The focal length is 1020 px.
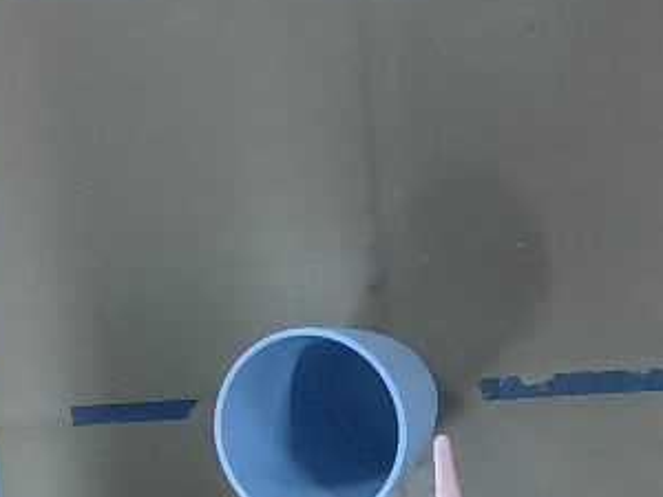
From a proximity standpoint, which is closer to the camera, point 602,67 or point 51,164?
point 602,67

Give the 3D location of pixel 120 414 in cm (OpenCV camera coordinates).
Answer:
(-11.0, 8.7, 54.2)

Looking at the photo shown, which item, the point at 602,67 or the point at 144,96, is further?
the point at 144,96

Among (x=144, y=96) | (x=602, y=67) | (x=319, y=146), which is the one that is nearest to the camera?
(x=602, y=67)

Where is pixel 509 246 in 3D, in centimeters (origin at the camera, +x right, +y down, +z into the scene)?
(8.3, -0.1, 47.1)

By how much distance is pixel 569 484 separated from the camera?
0.459 meters

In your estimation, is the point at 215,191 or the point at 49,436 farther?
the point at 49,436

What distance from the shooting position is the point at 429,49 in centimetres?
48.5

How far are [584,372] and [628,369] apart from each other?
0.065 feet

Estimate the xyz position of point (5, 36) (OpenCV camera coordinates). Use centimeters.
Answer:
(-17.5, -11.4, 56.9)

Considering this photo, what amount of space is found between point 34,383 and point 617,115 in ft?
1.099

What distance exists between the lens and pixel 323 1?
0.504 metres

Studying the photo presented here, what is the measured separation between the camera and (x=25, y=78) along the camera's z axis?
564mm

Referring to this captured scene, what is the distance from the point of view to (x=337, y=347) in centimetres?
48.5

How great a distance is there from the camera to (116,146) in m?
0.544

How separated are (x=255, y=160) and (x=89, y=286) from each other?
115mm

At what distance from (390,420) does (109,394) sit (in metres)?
0.155

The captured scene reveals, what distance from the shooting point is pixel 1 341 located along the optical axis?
56.8 centimetres

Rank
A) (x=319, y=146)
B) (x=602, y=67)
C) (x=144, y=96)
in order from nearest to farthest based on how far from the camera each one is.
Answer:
1. (x=602, y=67)
2. (x=319, y=146)
3. (x=144, y=96)

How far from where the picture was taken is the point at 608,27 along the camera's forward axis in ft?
1.495

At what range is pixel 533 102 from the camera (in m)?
0.467

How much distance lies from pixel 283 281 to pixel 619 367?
16.8cm

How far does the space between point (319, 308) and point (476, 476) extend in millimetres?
111
